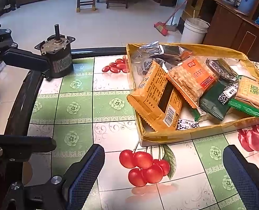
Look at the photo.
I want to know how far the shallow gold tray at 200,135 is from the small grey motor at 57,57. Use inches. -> 10.0
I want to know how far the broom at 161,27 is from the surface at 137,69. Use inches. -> 84.2
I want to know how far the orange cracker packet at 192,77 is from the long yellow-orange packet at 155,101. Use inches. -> 2.9
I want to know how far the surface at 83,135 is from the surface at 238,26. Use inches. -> 58.9
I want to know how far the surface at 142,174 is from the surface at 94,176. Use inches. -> 3.9
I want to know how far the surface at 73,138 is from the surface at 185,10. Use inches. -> 96.6
